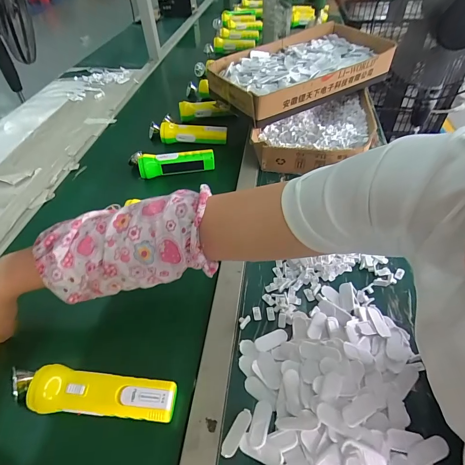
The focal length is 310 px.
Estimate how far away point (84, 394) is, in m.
0.35
